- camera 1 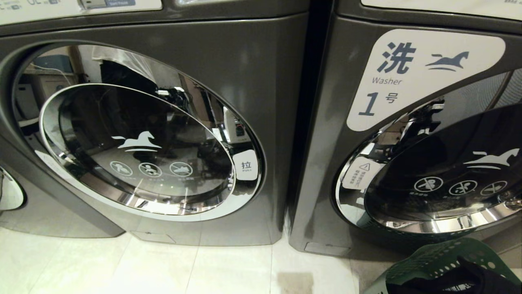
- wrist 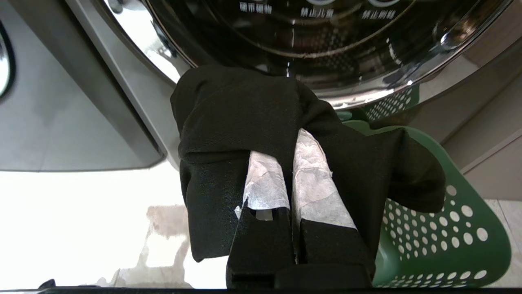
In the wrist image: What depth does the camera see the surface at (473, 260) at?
429 mm

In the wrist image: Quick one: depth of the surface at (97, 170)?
779 mm

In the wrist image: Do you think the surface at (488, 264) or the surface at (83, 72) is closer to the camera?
the surface at (488, 264)

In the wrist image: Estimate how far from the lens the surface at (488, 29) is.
322 mm

